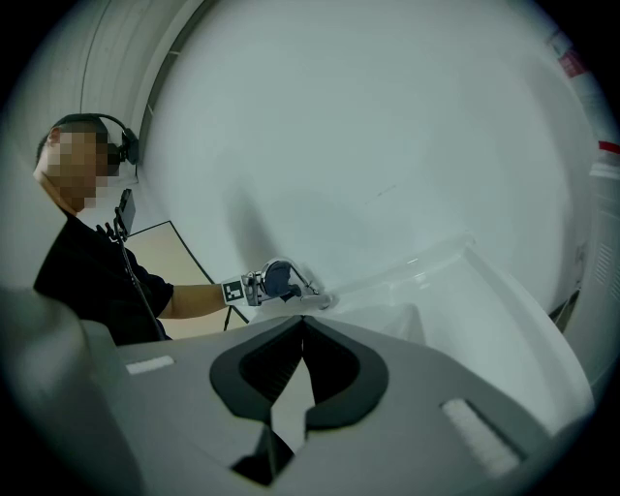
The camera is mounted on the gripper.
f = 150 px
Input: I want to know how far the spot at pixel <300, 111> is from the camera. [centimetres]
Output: 35.7 centimetres
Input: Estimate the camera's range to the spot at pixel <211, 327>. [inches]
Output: 32.9 inches
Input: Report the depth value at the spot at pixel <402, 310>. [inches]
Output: 13.3 inches
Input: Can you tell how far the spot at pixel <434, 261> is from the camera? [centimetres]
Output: 35.0 centimetres
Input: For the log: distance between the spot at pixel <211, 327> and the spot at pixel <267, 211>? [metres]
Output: 0.933 metres
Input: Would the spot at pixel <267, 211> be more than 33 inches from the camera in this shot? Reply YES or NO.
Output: NO
